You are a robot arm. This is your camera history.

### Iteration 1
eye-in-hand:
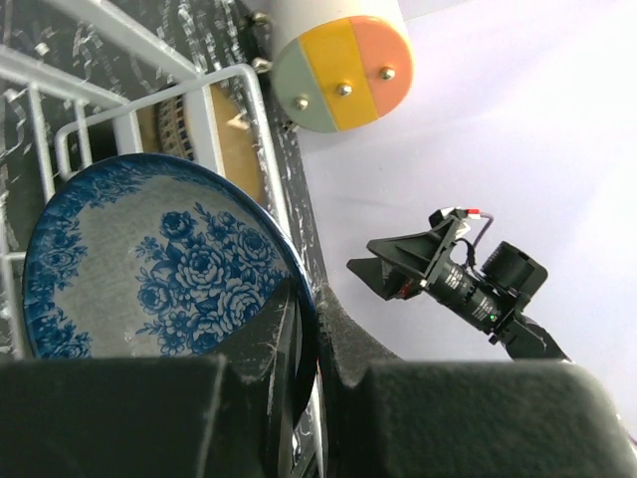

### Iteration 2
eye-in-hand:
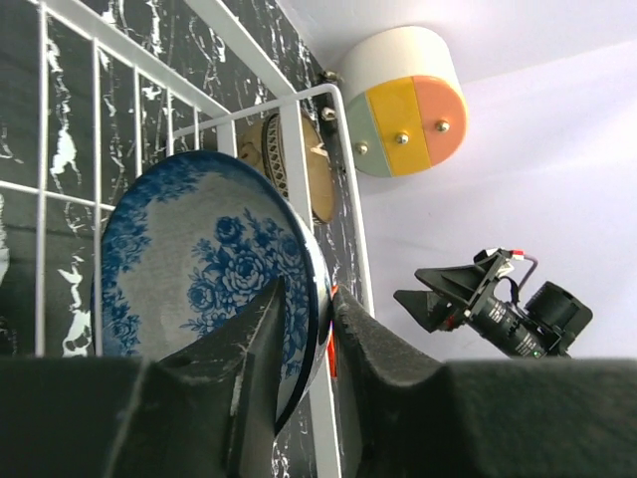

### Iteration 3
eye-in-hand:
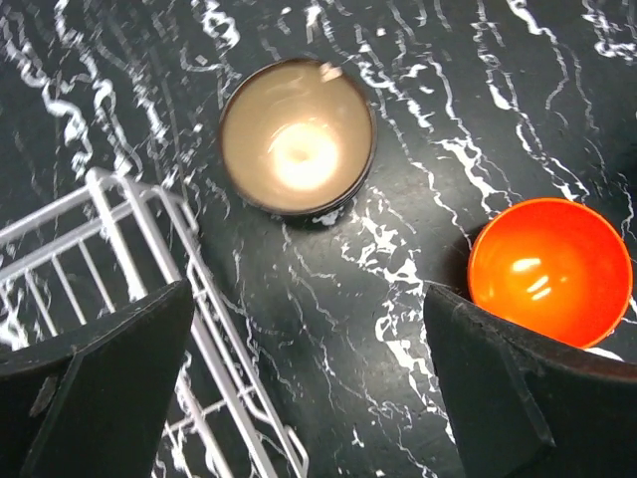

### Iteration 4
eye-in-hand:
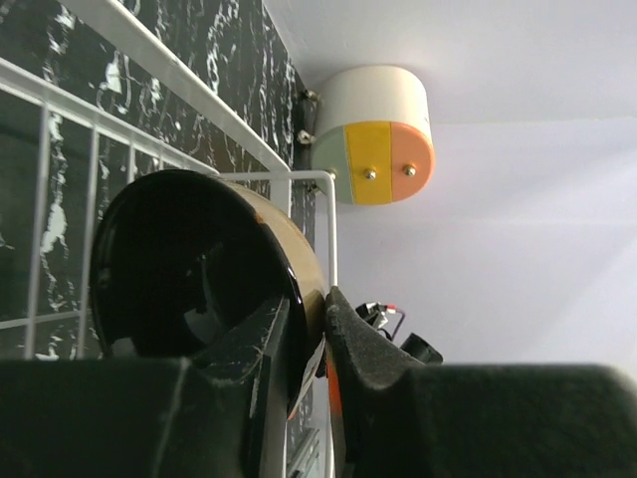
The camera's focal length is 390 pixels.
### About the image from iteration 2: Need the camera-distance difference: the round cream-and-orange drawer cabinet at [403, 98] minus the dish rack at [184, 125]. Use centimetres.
The difference in camera distance, the round cream-and-orange drawer cabinet at [403, 98] minus the dish rack at [184, 125], is 33.9 cm.

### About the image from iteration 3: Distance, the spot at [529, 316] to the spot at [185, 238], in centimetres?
The direct distance between the spot at [529, 316] and the spot at [185, 238] works out to 29.7 cm.

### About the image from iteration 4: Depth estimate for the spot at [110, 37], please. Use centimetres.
Relative to the camera, the spot at [110, 37] sits at a depth of 11.0 cm.

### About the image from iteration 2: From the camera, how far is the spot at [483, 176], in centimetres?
The estimated depth of the spot at [483, 176] from the camera is 86.4 cm.

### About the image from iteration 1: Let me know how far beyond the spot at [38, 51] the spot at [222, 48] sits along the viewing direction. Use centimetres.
The extra depth of the spot at [222, 48] over the spot at [38, 51] is 29.3 cm.

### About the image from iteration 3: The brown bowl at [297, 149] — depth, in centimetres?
The brown bowl at [297, 149] sits 31.3 cm from the camera.

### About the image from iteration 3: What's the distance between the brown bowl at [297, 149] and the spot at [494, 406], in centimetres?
The brown bowl at [297, 149] and the spot at [494, 406] sit about 25.5 cm from each other.

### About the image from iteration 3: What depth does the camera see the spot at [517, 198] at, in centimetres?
The range from the camera to the spot at [517, 198] is 33.5 cm.

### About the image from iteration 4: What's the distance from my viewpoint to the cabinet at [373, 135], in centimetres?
Seen from the camera, the cabinet at [373, 135] lies at a depth of 68.0 cm.

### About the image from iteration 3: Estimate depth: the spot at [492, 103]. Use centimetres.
Along the camera's viewing axis, the spot at [492, 103] is 34.0 cm out.

